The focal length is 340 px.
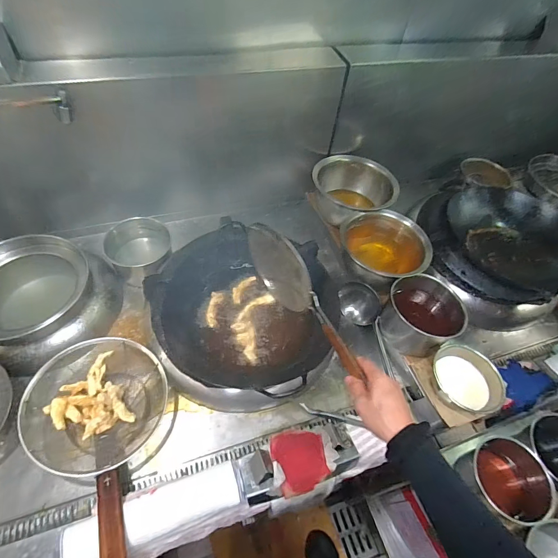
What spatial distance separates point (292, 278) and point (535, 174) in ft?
3.860

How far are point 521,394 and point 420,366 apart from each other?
0.298 metres

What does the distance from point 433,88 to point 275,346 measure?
127.7 cm

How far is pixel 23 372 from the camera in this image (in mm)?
827

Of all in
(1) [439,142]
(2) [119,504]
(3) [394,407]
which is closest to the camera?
(3) [394,407]

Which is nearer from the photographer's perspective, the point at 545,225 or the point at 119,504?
the point at 119,504

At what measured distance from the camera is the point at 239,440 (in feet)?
2.671

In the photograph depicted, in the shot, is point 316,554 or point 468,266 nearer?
point 468,266

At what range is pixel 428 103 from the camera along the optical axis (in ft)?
4.694

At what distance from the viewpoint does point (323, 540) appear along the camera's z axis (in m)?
1.265

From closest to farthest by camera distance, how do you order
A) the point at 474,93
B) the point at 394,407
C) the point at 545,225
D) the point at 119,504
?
1. the point at 394,407
2. the point at 119,504
3. the point at 545,225
4. the point at 474,93

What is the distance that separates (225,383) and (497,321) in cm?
88.1

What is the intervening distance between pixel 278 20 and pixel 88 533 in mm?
1509

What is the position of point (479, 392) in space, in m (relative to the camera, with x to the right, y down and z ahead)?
(0.491, 0.278, 0.825)

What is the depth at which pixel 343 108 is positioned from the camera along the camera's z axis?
105.6 cm

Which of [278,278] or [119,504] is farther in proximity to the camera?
[278,278]

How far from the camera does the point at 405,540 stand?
1.074 meters

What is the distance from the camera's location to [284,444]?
2.406 feet

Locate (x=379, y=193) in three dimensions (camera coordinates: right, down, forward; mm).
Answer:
(346, -294, 1164)

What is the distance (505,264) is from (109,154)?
4.472ft

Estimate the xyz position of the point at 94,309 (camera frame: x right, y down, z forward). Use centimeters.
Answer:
(-49.8, 8.1, 90.7)

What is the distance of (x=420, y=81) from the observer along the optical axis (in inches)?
55.23

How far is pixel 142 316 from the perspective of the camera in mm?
922
